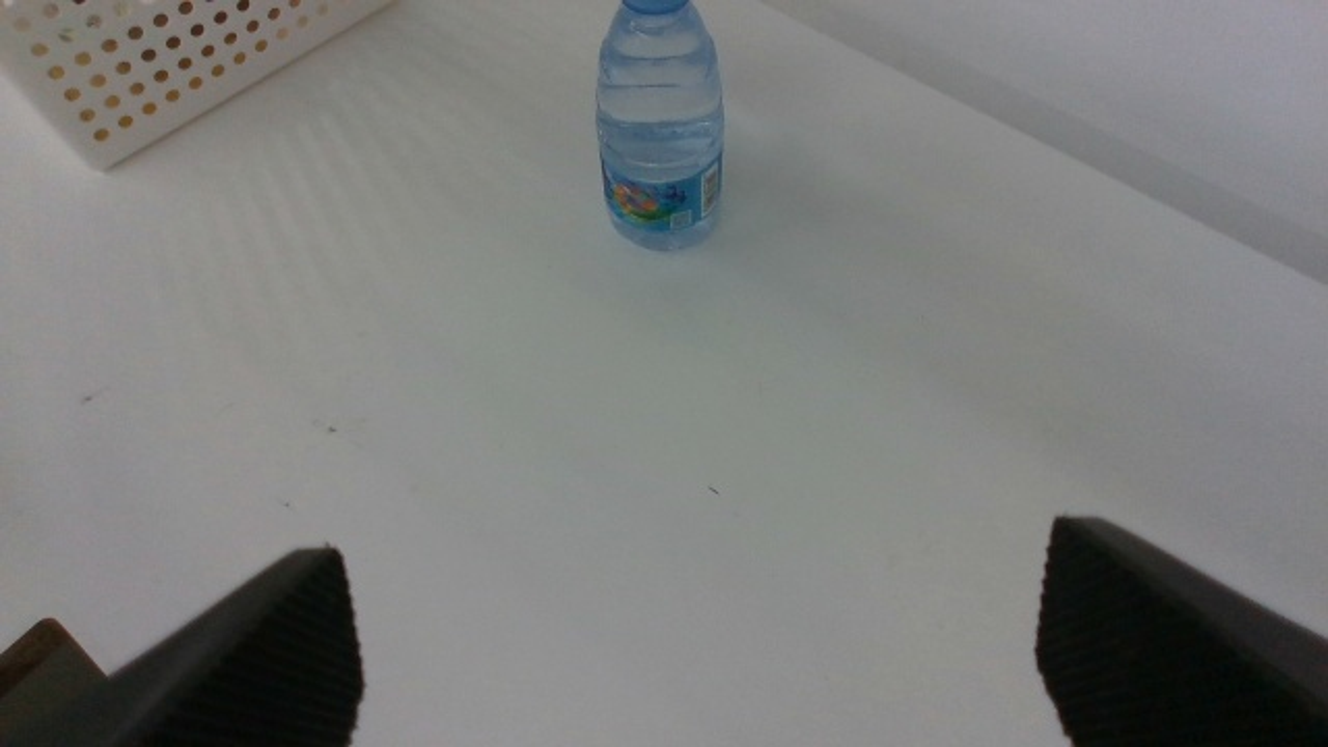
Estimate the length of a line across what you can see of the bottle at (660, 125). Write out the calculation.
Real span ≈ 6.6 cm
Edges: (596, 125), (723, 125)
Span in pixels = 723 - 596 = 127 px
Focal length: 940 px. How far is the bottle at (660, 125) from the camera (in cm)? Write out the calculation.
Depth = focal length * real span / span in pixels = 940 * 6.6 / 127 = 48.9 cm
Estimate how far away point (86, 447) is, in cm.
48.0
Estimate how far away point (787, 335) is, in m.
0.512
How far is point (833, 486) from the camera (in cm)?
46.4
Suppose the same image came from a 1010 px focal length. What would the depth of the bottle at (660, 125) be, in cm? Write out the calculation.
Depth = focal length * real span / span in pixels = 1010 * 6.6 / 127 = 52.5 cm
